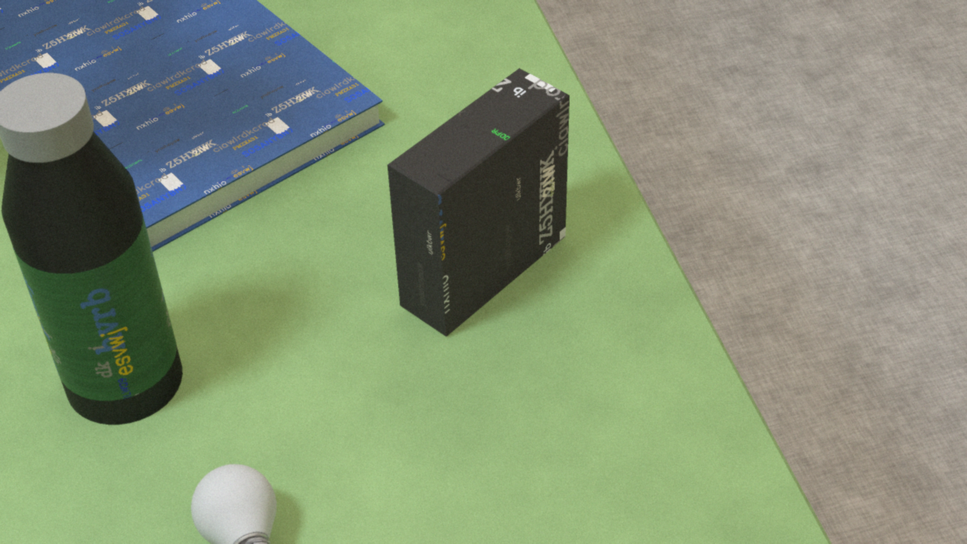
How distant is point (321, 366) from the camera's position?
0.584 m

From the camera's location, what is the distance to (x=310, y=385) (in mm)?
577

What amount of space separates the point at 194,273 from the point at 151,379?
0.075 m

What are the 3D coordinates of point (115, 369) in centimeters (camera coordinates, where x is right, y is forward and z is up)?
(-13.6, 54.3, -3.6)

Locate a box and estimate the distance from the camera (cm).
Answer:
(480, 199), 56.0 cm

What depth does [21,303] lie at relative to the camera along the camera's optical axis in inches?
24.04

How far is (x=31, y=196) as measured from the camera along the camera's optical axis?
19.17 inches

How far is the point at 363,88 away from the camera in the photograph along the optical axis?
2.230 feet

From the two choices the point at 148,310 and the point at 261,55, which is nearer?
the point at 148,310

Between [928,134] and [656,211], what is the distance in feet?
1.185

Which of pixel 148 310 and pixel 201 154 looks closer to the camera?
pixel 148 310

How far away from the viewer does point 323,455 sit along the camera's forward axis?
1.816 feet

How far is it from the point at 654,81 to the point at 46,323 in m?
1.397

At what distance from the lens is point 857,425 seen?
1.473 metres

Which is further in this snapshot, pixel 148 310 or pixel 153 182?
pixel 153 182

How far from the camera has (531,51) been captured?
72.0 centimetres

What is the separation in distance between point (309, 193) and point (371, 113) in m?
0.052

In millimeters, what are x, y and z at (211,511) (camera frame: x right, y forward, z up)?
(-94, 507, -83)
